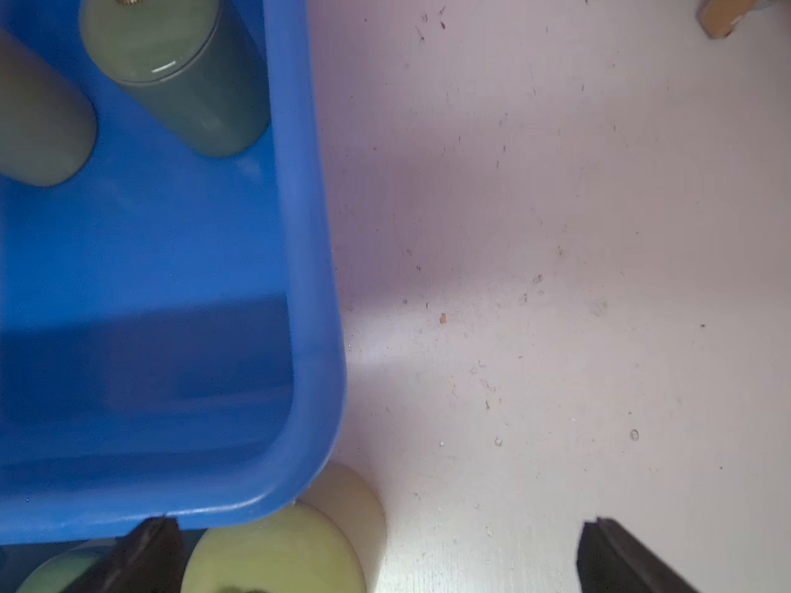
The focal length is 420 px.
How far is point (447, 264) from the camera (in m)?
0.27
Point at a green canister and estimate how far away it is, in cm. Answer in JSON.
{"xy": [166, 39], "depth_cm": 21.7}
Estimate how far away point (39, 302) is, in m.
0.30
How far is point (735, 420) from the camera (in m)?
0.24
